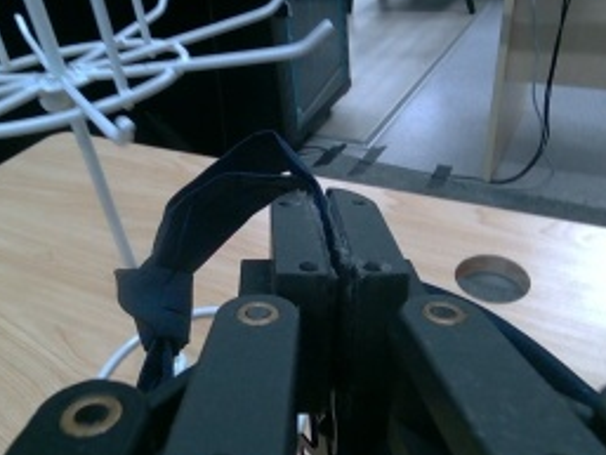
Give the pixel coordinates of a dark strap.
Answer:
(222,201)

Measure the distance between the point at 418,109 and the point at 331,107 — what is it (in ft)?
1.14

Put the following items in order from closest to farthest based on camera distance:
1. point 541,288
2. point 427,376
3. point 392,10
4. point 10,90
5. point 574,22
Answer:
point 427,376 → point 10,90 → point 541,288 → point 574,22 → point 392,10

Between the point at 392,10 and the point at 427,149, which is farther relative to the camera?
the point at 392,10

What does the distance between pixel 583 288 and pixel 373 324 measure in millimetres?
324

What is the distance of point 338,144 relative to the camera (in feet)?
6.09

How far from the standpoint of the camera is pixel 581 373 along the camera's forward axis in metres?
0.30

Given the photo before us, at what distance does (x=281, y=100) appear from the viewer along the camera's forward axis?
1.55 m

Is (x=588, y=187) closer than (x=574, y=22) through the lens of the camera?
No

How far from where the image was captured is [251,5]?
4.389 ft

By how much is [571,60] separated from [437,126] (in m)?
0.65

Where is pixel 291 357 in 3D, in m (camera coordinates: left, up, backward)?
(0.002, -0.016, -0.064)

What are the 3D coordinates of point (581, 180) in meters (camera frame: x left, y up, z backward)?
(-0.811, 0.139, -1.526)

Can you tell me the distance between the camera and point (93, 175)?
0.713 ft

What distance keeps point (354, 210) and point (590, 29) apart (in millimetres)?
1371

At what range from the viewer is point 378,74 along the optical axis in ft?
7.60

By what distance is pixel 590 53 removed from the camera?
123.6cm

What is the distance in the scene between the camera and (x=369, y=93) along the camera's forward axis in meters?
2.18
